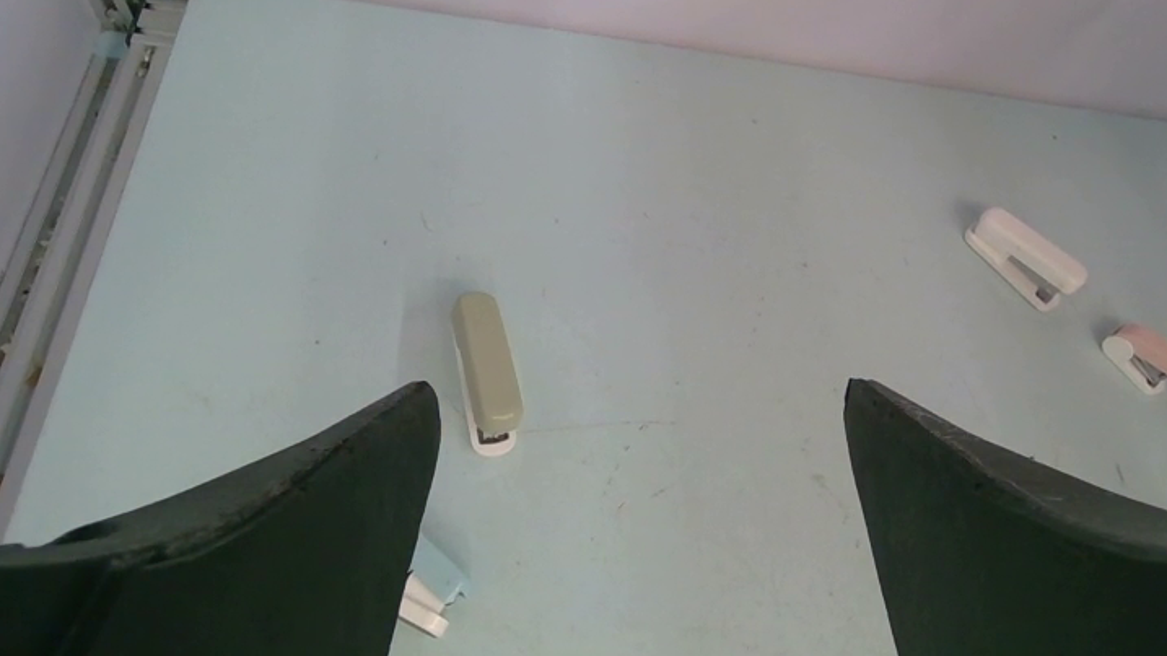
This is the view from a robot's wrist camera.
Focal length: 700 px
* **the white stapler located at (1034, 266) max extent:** 0.101 meters.
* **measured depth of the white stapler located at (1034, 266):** 0.631 meters.
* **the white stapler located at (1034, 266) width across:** 0.049 meters.
